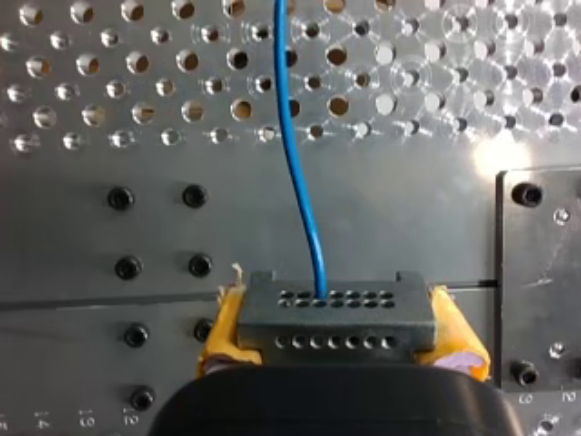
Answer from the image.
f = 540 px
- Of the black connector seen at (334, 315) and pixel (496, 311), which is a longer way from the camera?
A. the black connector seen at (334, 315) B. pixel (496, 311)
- B.
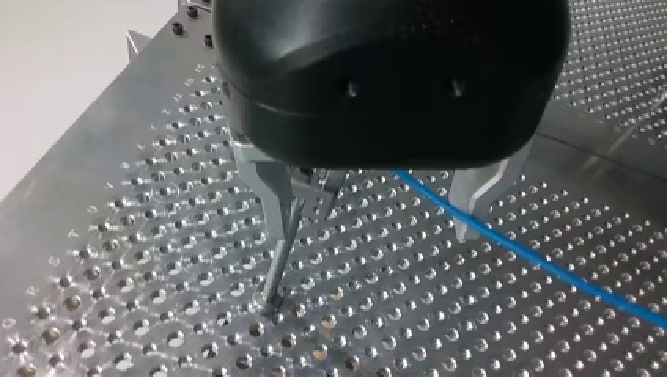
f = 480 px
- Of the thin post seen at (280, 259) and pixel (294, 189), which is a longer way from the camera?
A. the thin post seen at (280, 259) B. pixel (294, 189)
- A.
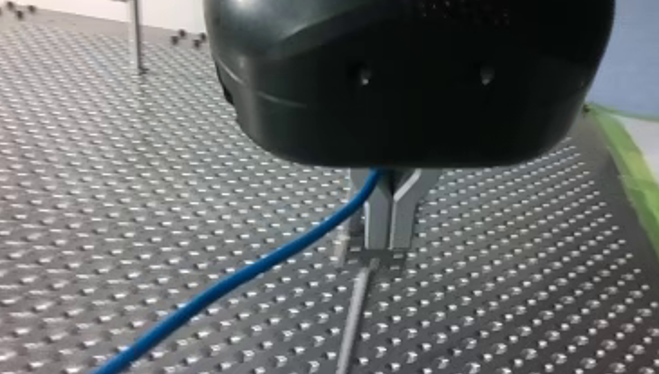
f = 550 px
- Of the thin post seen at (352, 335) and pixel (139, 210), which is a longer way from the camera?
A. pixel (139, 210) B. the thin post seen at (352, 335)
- A.
